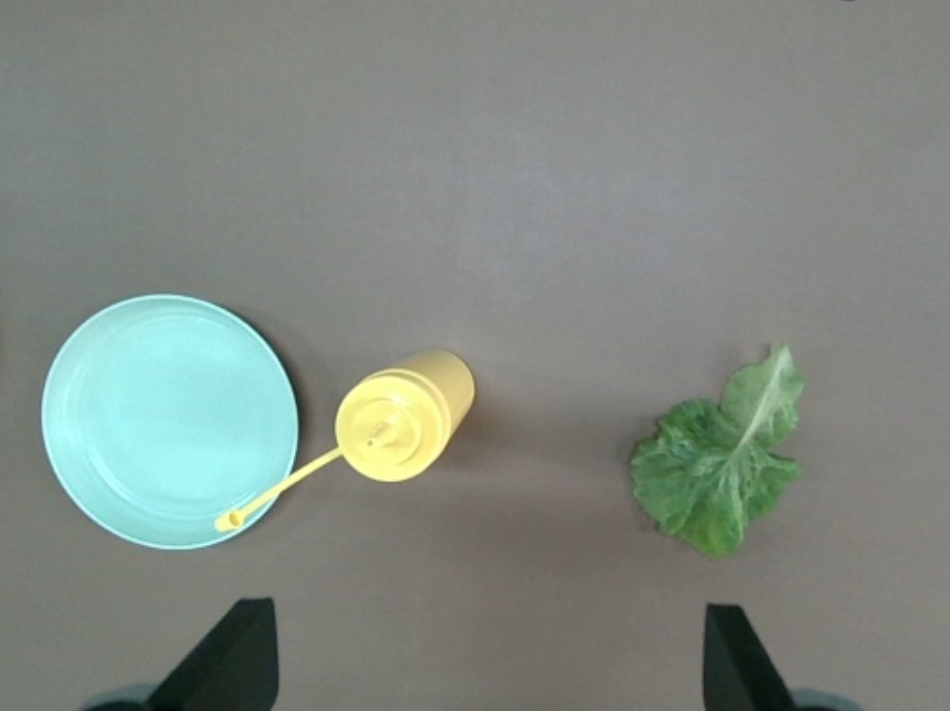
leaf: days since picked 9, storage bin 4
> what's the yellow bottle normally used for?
squeezing out sauces or condiments
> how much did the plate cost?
there's no way to tell the plate's price from this photo.
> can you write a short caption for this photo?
a plate, a yellow squeeze bottle and a leaf of greens sit on a plain grey-brown surface.
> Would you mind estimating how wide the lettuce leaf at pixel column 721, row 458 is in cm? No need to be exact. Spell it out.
Eleven centimetres
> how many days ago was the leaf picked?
9 days ago
